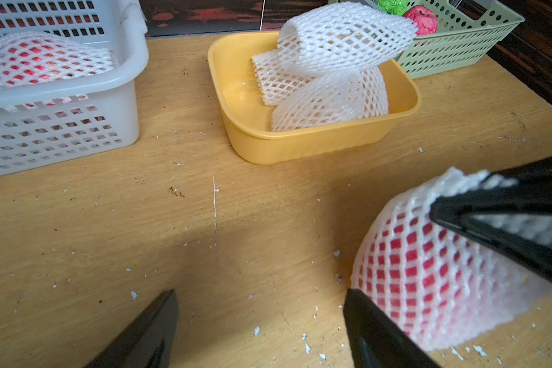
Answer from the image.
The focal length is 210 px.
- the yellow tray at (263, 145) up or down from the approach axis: up
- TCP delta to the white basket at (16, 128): left: 18 centimetres, up: 5 centimetres, forward: 10 centimetres
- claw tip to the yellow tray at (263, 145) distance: 15 centimetres
